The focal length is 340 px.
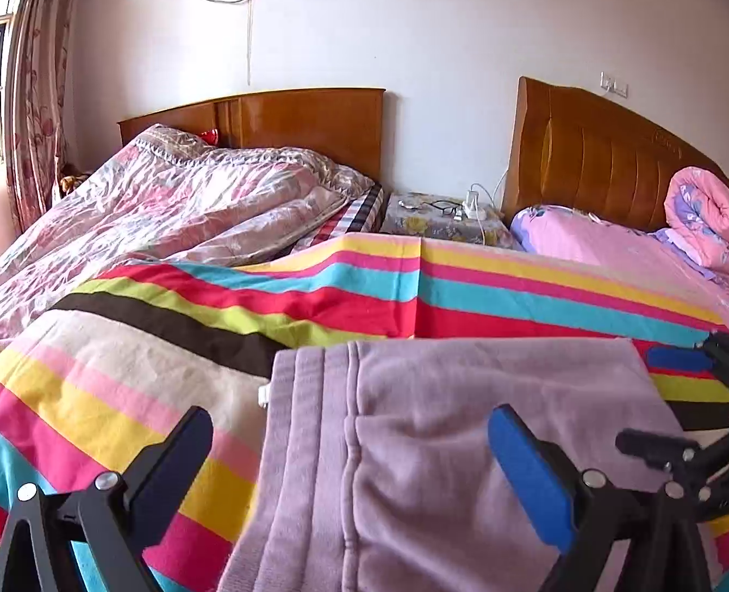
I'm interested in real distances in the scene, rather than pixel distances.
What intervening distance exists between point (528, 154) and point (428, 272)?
122.6 cm

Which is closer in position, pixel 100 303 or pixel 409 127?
pixel 100 303

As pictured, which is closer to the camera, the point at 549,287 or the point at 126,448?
the point at 126,448

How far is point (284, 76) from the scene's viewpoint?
1.309 metres

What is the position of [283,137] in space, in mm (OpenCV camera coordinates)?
(-371, -750, 1421)

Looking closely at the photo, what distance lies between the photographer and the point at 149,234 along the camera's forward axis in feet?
2.917

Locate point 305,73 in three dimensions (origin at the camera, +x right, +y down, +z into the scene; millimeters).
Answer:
(-261, -1043, 1297)

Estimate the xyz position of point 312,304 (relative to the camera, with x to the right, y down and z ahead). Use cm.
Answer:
(-5.5, 0.8, 35.1)

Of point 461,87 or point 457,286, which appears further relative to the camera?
point 461,87

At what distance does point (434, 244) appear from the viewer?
50.1 centimetres

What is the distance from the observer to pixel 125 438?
0.178 meters

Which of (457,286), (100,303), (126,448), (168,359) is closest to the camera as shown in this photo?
(126,448)

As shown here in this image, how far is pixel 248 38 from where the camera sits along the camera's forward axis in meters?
1.200

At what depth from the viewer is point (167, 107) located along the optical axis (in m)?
1.385

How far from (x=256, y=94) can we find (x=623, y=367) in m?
1.652

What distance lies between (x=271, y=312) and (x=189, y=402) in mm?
135

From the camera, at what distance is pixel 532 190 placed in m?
1.316

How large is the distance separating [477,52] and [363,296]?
1.451m

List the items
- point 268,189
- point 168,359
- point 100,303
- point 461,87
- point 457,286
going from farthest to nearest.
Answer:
point 461,87
point 268,189
point 457,286
point 100,303
point 168,359

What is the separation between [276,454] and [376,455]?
0.053 metres

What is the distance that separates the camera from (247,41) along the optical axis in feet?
3.955

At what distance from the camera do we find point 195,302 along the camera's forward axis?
1.147ft

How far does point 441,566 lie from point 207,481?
14.8 cm
